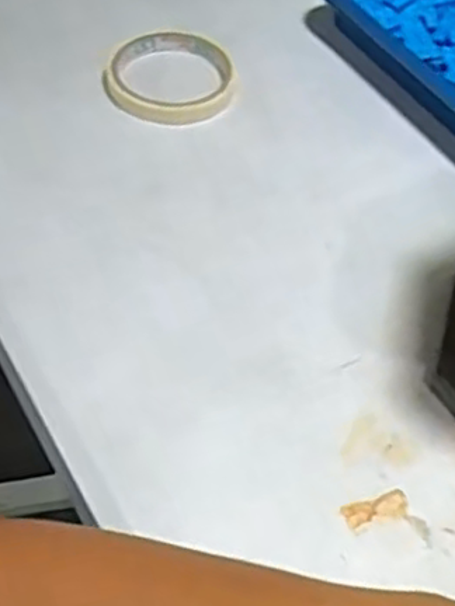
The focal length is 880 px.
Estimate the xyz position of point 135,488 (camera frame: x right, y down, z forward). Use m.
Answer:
(-0.045, 0.092, 0.434)

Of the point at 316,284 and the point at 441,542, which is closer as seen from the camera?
the point at 441,542

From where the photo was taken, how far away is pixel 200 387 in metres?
0.47

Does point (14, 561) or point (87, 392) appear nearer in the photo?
point (14, 561)

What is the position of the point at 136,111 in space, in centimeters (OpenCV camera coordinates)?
(-6.1, -13.0, 60.2)

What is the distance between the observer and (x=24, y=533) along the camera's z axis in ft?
1.14

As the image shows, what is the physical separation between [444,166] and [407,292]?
0.362 feet

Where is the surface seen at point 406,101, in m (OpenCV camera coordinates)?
(0.124, -0.139, 0.611)

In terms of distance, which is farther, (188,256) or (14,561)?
(188,256)

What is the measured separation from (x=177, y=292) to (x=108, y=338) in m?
0.05

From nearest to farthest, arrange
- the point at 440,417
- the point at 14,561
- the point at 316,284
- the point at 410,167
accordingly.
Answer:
1. the point at 14,561
2. the point at 440,417
3. the point at 316,284
4. the point at 410,167

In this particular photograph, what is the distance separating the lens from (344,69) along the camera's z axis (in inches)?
24.94

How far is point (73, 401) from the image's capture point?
46.2cm

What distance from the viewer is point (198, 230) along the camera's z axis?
0.54 metres

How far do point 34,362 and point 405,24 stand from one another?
0.37 meters

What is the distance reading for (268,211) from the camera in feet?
1.79

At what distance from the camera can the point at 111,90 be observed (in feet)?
1.99

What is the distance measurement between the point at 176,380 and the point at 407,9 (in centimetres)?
35.6

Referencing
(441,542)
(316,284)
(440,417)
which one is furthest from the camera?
(316,284)

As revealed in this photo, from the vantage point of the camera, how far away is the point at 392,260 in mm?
530

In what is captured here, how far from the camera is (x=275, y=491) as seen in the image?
0.43 metres

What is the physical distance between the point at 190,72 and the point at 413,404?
0.30 meters

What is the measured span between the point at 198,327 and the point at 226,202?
9.9 centimetres
